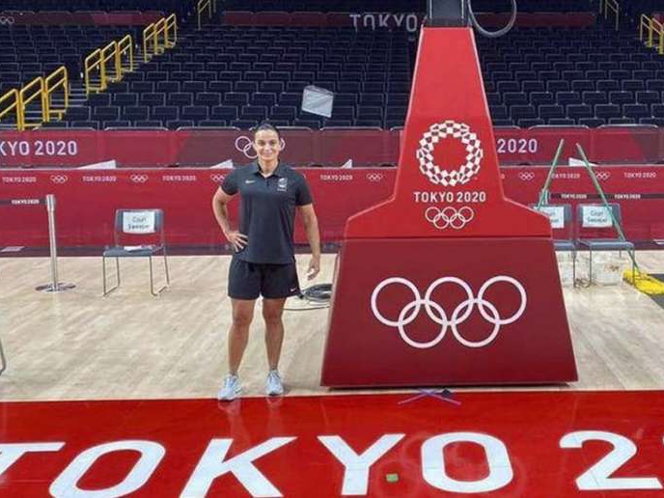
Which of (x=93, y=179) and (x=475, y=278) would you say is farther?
(x=93, y=179)

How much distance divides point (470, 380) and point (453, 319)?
47cm

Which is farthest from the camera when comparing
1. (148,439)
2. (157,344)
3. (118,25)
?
(118,25)

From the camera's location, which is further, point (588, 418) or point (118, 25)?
point (118, 25)

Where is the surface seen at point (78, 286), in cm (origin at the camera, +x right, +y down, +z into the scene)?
(-301, 44, 974)

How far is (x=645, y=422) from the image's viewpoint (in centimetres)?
519

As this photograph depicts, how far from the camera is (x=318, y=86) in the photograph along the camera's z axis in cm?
1944

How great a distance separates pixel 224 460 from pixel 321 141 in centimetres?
1046

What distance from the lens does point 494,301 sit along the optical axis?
5.75 metres

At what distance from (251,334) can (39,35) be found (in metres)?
19.6

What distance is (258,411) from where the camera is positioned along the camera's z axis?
18.1 feet

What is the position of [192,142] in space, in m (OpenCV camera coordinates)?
(-2.54, -1.94, 14.89)

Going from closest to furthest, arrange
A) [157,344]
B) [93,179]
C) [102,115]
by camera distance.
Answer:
[157,344] → [93,179] → [102,115]

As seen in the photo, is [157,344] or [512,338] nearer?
[512,338]

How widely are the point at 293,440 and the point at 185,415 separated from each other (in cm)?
88

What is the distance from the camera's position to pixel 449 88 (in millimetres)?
5711

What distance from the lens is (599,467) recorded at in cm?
457

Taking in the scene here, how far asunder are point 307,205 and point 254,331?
7.98ft

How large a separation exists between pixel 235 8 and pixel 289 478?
25.1 metres

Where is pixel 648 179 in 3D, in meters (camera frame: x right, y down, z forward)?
(4.62, -1.01, 11.85)

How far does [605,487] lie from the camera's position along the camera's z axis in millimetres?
4322

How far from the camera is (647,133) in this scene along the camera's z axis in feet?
48.1

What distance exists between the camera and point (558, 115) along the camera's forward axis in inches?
701
